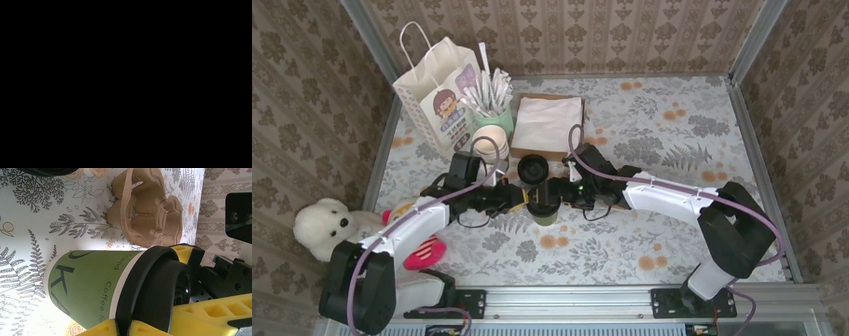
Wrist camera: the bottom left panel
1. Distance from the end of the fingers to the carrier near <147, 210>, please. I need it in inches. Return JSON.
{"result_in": 8}
